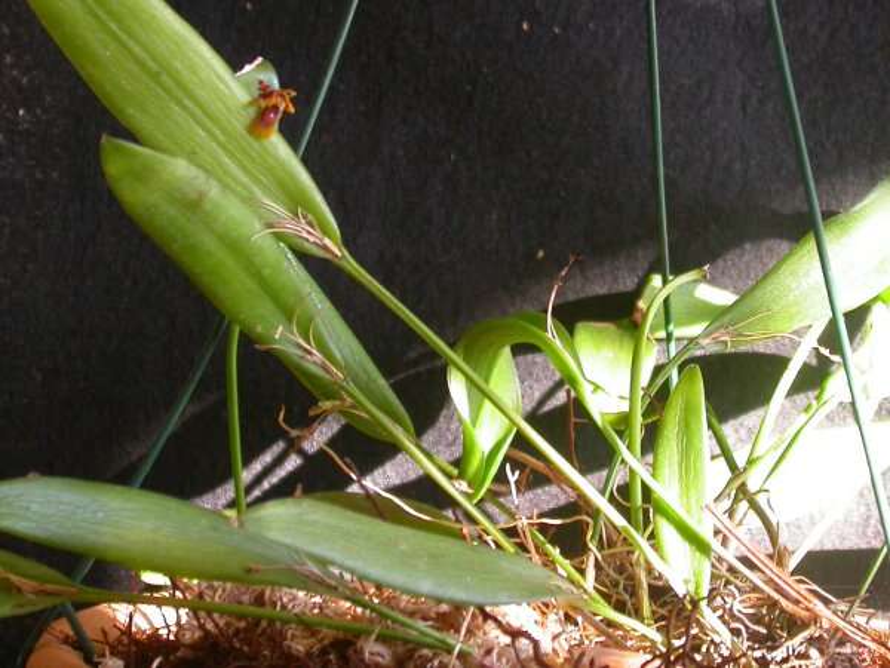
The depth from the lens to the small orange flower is 359mm.
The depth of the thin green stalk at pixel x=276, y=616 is 338mm.
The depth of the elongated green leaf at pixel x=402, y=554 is 326mm.
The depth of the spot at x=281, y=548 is 324mm.
